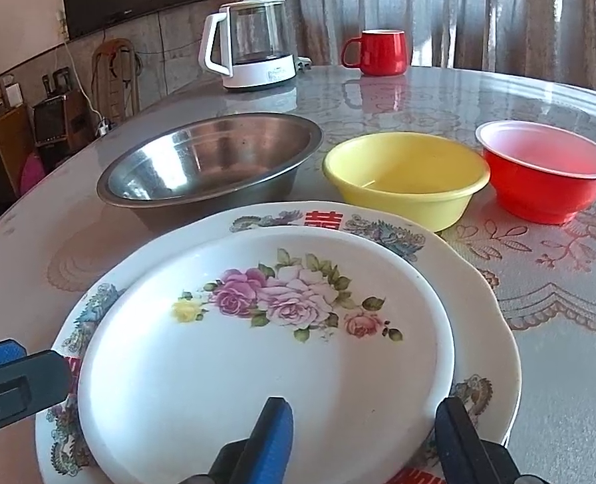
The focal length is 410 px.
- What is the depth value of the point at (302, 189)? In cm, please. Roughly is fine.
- 34 centimeters.
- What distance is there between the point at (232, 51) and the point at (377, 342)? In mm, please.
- 639 millimeters.
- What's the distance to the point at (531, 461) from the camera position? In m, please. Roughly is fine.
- 0.13 meters.
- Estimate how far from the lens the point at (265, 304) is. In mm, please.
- 199 millimeters.
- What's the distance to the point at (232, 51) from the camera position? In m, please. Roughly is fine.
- 0.66 meters.
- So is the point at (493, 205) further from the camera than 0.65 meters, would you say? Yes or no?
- No.
